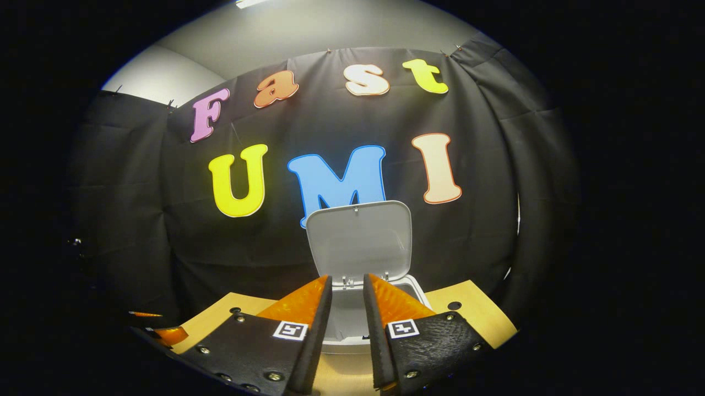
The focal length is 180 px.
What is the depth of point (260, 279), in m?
0.644
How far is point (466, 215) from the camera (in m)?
0.582
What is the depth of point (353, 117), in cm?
57.7
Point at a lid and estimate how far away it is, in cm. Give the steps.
Location: (358, 234)
Edges: (311, 250), (411, 237)
Apparent span = √((411 − 311)² + (250 − 237)²) = 101 px
Real span ≈ 19.1 cm
Distance from the camera = focal length × real span ÷ apparent span = 180 × 19.1 ÷ 101 = 34.0 cm
